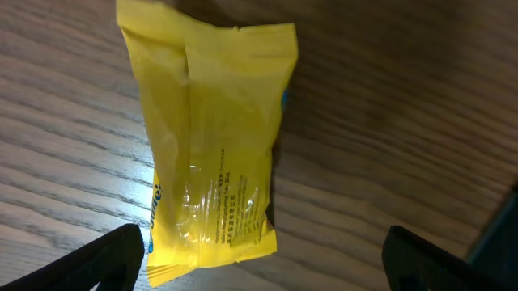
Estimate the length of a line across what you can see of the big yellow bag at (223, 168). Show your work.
True size ≈ 9.6 cm
Edges: (206, 24), (234, 261)
Apparent size = √((234 - 206)² + (261 - 24)²) = 239 px
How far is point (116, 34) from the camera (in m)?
0.11
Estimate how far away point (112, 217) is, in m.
0.13
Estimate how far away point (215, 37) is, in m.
0.10
